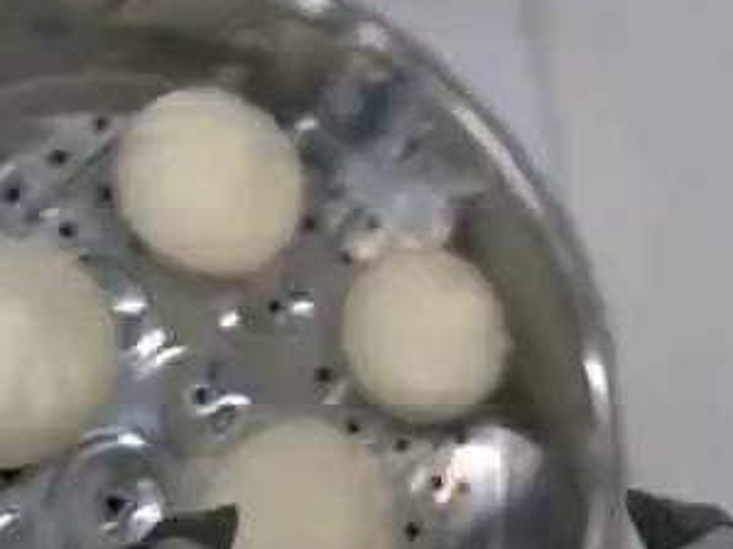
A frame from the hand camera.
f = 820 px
Prompt: Any idea how wide the baozi is?
Response: That'd be about 7.2 cm.

